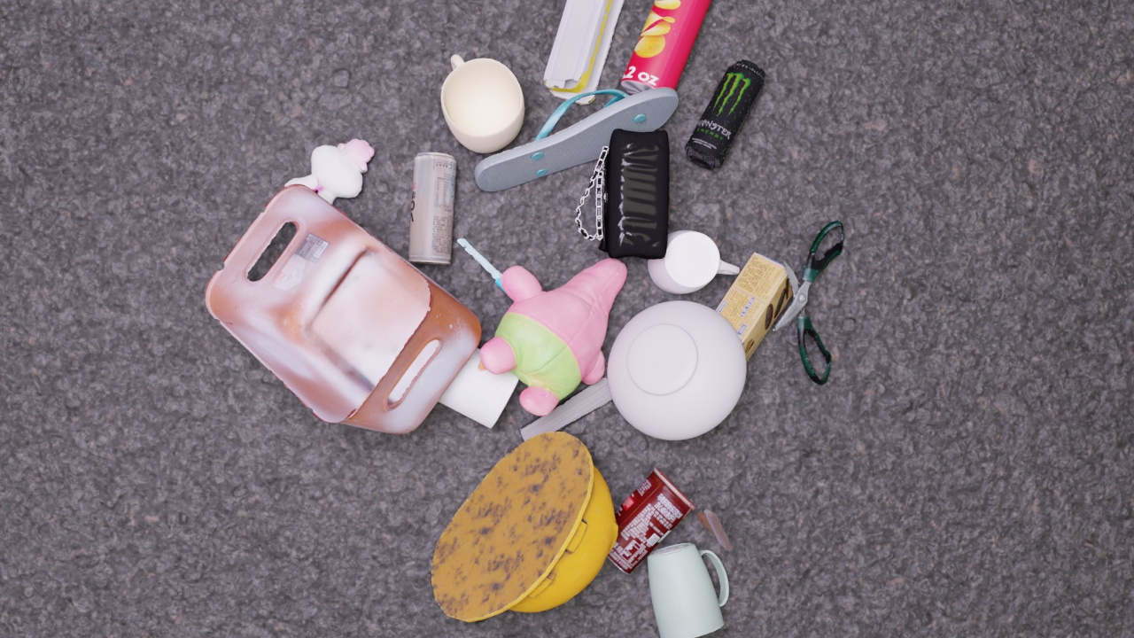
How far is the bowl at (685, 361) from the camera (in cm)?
99.2
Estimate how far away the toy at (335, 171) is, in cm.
102.0
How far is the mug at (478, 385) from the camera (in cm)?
101.2
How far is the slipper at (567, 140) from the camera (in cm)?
101.8
